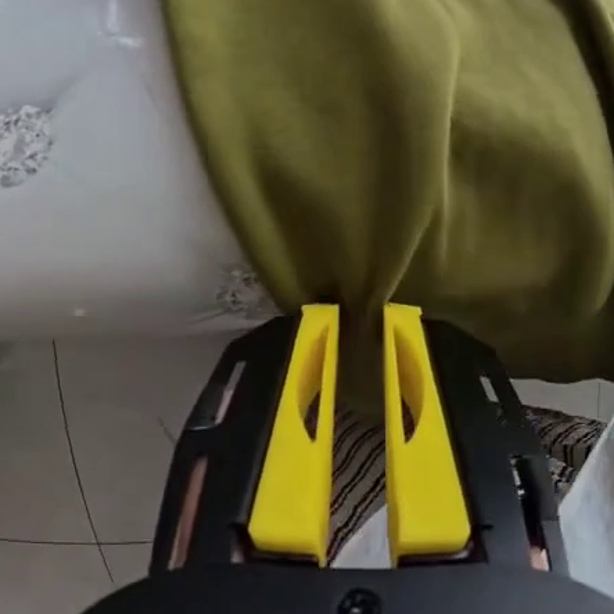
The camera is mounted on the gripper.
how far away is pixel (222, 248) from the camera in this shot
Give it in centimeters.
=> 15.1 cm.
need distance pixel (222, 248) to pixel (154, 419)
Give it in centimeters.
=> It's about 91.0 cm.
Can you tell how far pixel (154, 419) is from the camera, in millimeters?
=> The depth is 932 mm.
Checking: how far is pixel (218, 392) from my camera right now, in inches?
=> Maybe 3.6 in.
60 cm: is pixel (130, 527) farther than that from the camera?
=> yes
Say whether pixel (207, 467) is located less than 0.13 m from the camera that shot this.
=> yes
